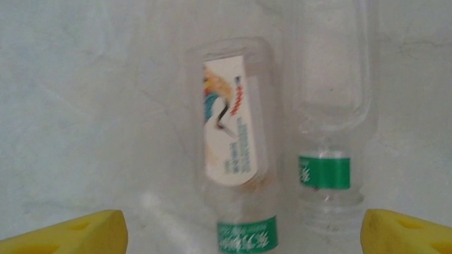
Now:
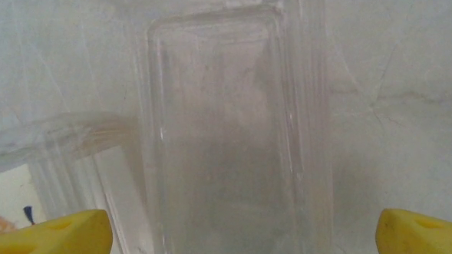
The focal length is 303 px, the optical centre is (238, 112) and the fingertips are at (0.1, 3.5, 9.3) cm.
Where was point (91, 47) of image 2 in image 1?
[225, 13]
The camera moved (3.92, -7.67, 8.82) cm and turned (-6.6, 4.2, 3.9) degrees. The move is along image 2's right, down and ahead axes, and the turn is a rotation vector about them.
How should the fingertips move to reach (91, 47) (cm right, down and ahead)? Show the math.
In image 1: (225, 13)
Lens distortion: small
Without the rotation = (225, 13) rotated by (6.6, -4.2, -3.9) degrees = (193, -26)
Parallax in x = 193 − 91 = 102 px
Pixels from centre = 193 − 238 = -45 px
Depth = (focal length × move right − pixels from centre × move ahead) ÷ parallax = (303 × 3.92 − (-45) × 8.82) ÷ 102 = (1187.76 − (-396.9)) ÷ 102 = 1584.66 ÷ 102 = 15.5 cm
Right of the camera = (x − centre x) × depth ÷ focal length = (91 − 238) × 15.5 ÷ 303 = -7.5 cm
Down from the camera = (y − centre y) × depth ÷ focal length = (47 − 112) × 15.5 ÷ 303 = -3.3 cm
Offset = (right, down, depth) − fingertips = (-7.5, -3.3, 15.5) − (0.1, 3.5, 9.3) = (-7.6, -6.8, 6.2) cm
Would closing now pinch that exact spot? no
